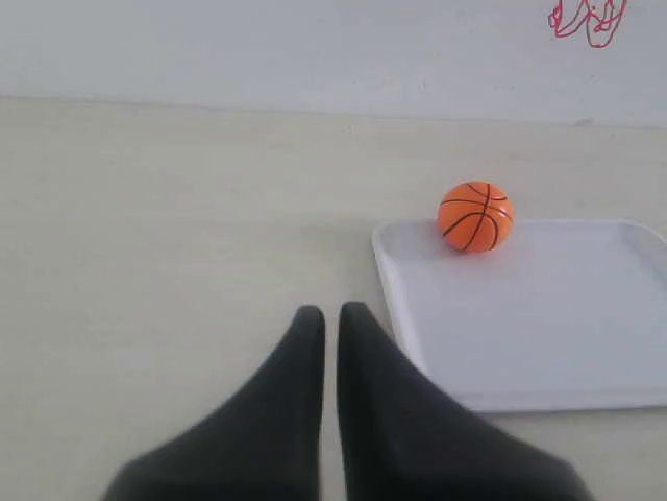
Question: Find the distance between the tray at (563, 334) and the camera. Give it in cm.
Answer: Somewhere near 37.1 cm.

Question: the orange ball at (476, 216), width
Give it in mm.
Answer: Somewhere near 61 mm.

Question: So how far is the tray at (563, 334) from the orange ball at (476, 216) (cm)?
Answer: About 10.6 cm.

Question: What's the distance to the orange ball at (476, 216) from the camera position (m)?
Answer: It's 0.409 m away.

